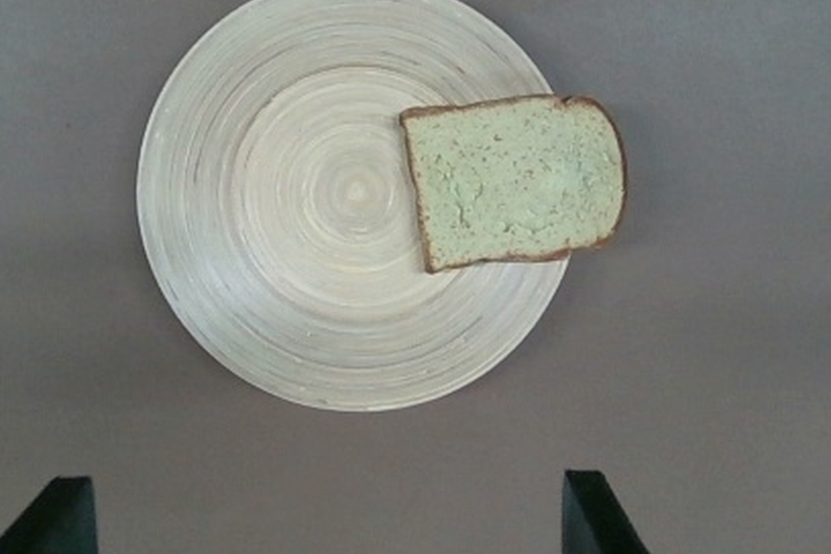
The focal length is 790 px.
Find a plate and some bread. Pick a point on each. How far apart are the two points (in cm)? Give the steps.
Plate: pixel (275, 186), depth ~ 57.0 cm
Bread: pixel (520, 176), depth ~ 52.5 cm
Offset in the image plane ~ 16.8 cm
Depth offset = 57.0 - 52.5 = 4.5 cm
Distance = sqrt(offset in the image plane**2 + depth offset**2) = sqrt(16.8**2 + 4.5**2) = 17.4 cm
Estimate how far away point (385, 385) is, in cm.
56.3
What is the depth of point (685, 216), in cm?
57.6
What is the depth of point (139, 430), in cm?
60.5
